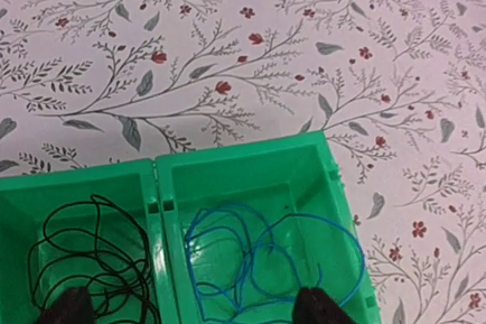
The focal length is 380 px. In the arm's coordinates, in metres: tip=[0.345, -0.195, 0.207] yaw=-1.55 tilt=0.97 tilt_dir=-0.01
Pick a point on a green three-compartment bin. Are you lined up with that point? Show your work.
Green three-compartment bin: pixel (281, 177)
Where the gripper would land if lowered vertically: (185, 311)
Offset right in the image: about 0.079 m
Offset up in the image: about 0.105 m
Image right, in the arm's axes = (cos(yaw), sin(yaw)) = (cos(-1.55), sin(-1.55)) = (0.021, -1.000)
Image up, in the arm's axes = (-sin(yaw), cos(yaw)) = (1.000, 0.021)
Move = offset right * image right + offset up * image up = 0.079 * (0.021, -1.000) + 0.105 * (1.000, 0.021) = (0.107, -0.077) m
Target = tip + move = (0.345, -0.195) + (0.107, -0.077) = (0.452, -0.272) m
Distance to move = sqrt(0.107^2 + (-0.077)^2) = 0.132 m
Lined up (within 0.02 m)? 0.132 >= 0.02, so no
